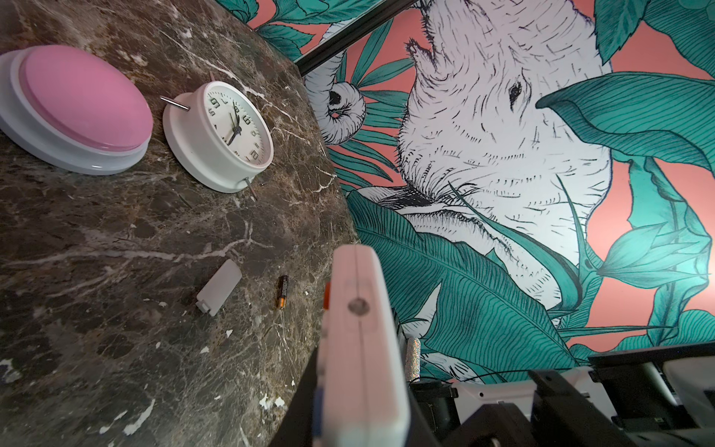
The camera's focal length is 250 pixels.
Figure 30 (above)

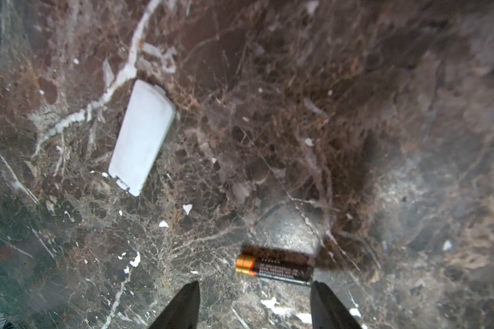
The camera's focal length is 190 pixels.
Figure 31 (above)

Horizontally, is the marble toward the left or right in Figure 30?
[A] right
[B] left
B
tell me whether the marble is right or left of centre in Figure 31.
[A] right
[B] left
A
